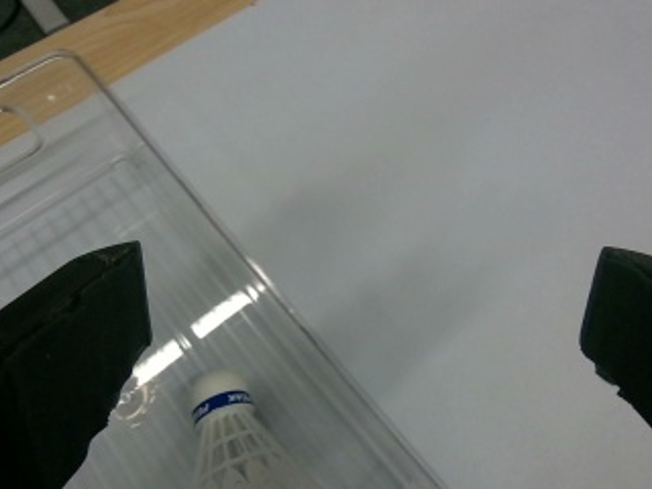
Of the surface at (78, 31) and the shuttlecock located at (229, 432), the more distant from the viewpoint is the surface at (78, 31).
The range from the camera to the surface at (74, 235) is 9.6 inches.
The real-world distance between the surface at (149, 453) and the shuttlecock located at (229, 432) is approximately 1.5 inches.
From the lens, the surface at (496, 312) is about 9.0 inches away.
As far as I can tell, the surface at (579, 145) is 10.7 inches from the camera.
The distance from the camera to the surface at (518, 437) is 8.1 inches.
Along the camera's viewing axis, the surface at (606, 361) is 3.2 inches out.
The surface at (149, 453) appears at a camera distance of 7.9 inches.
